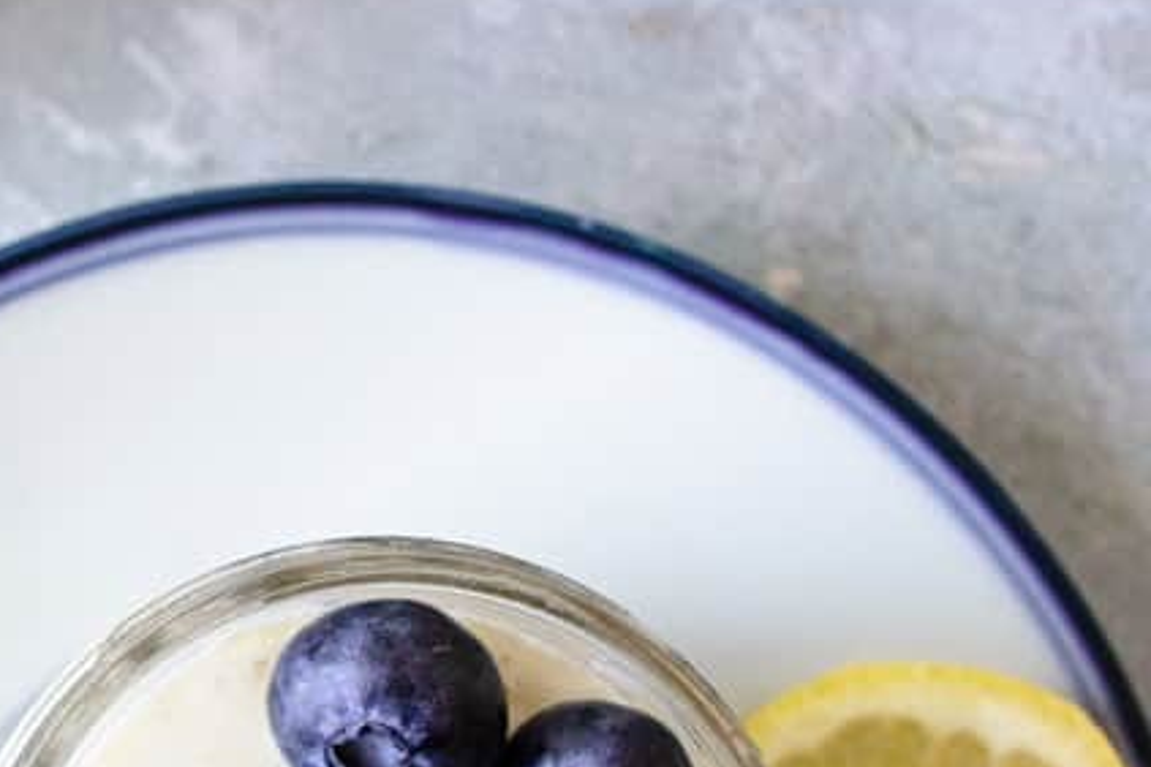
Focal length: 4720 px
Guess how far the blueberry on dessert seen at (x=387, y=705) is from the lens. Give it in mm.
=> It's about 365 millimetres away.
